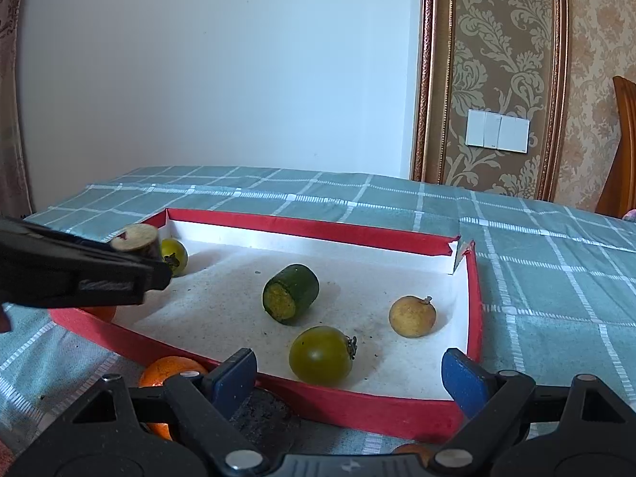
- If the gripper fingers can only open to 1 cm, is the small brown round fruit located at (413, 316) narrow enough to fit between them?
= no
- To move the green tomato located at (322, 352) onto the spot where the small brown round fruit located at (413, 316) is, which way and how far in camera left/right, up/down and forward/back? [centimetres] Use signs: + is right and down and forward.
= 5.4, -1.3, 4.2
